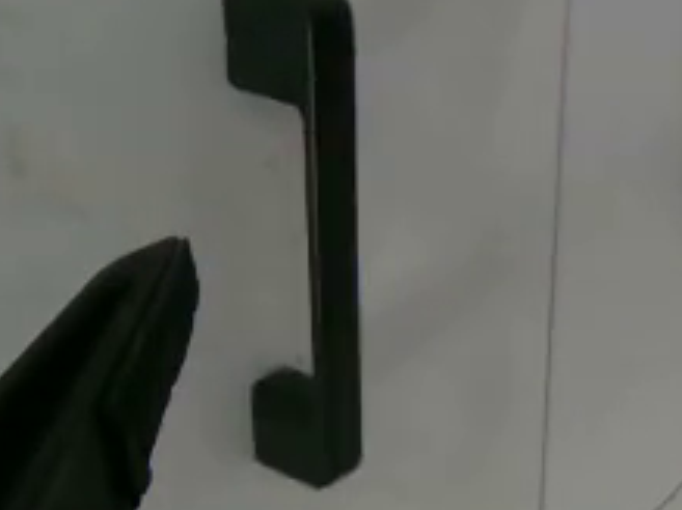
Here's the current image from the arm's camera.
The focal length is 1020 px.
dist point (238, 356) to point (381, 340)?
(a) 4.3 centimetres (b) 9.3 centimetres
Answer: a
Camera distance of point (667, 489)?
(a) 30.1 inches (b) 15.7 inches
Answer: b
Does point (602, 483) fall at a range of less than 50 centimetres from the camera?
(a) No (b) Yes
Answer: b
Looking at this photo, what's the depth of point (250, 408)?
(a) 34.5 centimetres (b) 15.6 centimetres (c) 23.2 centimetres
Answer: c
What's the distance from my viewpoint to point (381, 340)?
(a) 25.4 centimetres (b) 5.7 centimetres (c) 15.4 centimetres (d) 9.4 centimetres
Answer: a
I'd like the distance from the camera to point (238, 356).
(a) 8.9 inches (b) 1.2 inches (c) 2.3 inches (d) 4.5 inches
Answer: a
